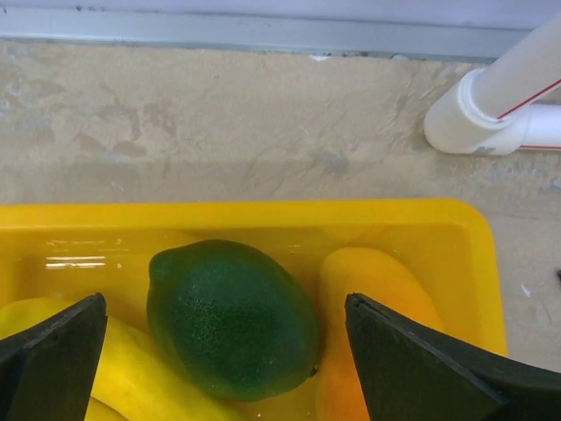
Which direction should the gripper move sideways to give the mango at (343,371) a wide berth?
left

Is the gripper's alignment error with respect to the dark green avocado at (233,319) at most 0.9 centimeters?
no

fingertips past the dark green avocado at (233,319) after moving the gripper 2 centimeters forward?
yes

